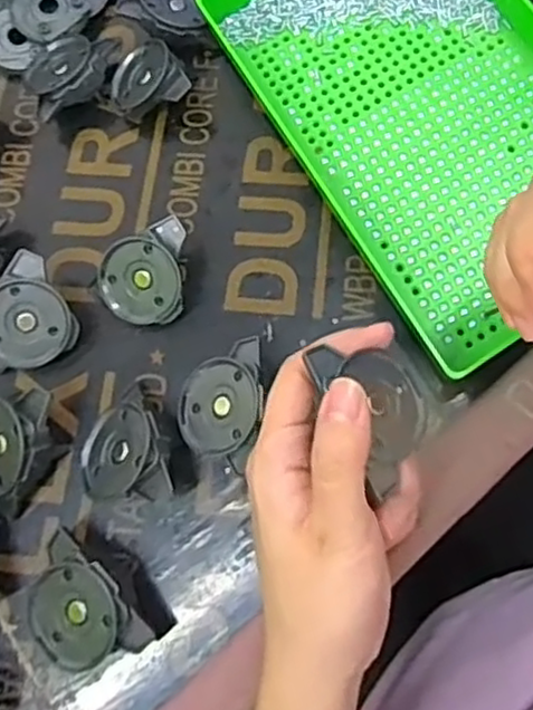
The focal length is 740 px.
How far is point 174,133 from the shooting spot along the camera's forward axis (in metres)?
0.41

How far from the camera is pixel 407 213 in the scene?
14.45 inches

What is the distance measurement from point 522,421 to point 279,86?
0.703 feet

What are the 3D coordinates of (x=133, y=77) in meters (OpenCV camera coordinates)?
(-0.073, -0.154, 0.397)

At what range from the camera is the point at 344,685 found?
0.30m

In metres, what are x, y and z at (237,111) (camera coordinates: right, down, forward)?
(-0.017, -0.139, 0.407)

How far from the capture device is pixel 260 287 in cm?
38.8

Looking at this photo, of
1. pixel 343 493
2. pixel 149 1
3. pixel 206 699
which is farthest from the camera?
pixel 149 1

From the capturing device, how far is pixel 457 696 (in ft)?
1.40

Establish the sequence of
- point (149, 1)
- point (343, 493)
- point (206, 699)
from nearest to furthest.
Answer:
point (343, 493)
point (206, 699)
point (149, 1)

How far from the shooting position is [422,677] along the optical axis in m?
0.46

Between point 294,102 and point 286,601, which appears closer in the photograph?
point 286,601

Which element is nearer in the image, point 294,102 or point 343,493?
point 343,493

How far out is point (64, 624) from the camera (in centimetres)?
36.0

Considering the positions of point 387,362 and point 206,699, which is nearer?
point 387,362

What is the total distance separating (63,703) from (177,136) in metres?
0.27

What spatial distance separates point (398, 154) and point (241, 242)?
95 mm

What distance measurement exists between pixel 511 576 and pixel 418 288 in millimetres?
214

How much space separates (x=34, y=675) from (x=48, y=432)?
101 millimetres

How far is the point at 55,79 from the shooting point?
407 mm

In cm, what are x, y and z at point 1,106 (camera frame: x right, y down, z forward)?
(-15.5, -14.8, 43.6)

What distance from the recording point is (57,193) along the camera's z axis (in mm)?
412

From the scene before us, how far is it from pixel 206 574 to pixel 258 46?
0.27 metres
